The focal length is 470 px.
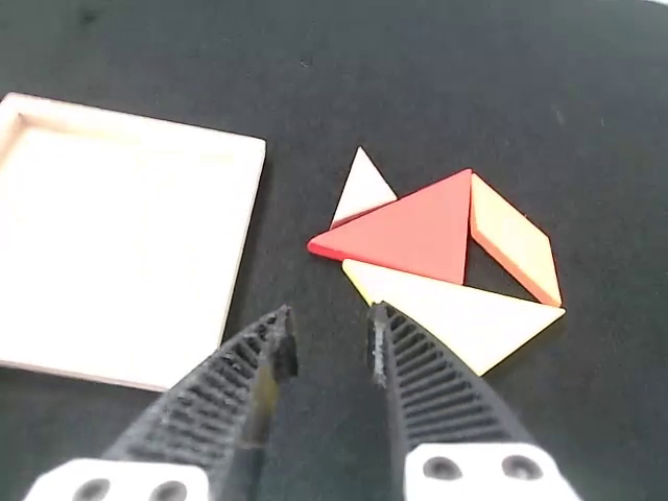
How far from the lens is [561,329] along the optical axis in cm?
20.7

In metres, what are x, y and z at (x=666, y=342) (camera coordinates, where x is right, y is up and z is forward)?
(0.151, -0.044, 0.211)

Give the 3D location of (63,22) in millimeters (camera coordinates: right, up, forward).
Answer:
(-139, 116, 249)

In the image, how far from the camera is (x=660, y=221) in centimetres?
24.4

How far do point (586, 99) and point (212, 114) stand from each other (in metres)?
0.22

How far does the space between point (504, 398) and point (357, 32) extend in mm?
213

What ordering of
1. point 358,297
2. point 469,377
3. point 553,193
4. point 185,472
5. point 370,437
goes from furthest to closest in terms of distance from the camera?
point 553,193
point 358,297
point 370,437
point 469,377
point 185,472

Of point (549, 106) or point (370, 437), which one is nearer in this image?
point (370, 437)

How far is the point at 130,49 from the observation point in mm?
246

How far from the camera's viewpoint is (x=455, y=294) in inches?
8.12

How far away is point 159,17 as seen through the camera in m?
0.26

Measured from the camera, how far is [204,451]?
8.1 cm

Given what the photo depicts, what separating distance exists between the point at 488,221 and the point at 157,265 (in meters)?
0.15

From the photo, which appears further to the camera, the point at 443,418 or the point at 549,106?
the point at 549,106

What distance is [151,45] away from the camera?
249mm

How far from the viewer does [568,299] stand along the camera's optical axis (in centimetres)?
21.4

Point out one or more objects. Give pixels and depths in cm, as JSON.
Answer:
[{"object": "yellow triangle", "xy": [458, 317], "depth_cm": 20.2}]

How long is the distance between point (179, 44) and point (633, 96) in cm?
26.8
